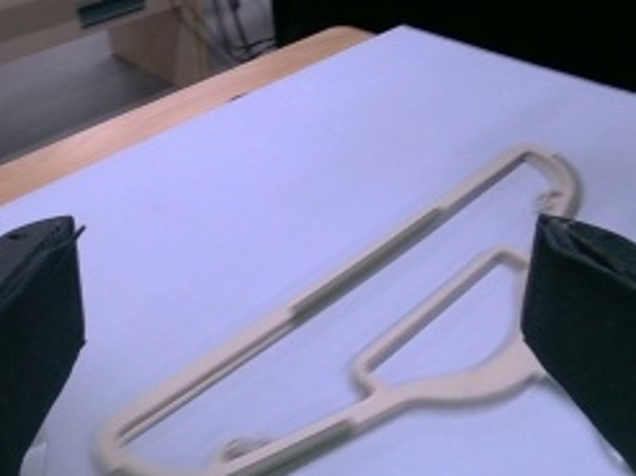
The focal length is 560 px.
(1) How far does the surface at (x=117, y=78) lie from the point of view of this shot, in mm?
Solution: Roughly 1941 millimetres.
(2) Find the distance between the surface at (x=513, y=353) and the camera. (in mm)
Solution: Roughly 339 millimetres.
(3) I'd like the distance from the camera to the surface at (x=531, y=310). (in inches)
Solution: Roughly 3.9 inches.
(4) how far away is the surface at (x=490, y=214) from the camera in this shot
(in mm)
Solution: Roughly 440 millimetres.
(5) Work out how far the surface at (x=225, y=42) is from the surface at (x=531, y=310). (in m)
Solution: Roughly 2.004 metres.
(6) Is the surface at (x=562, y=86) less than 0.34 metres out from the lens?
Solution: No.
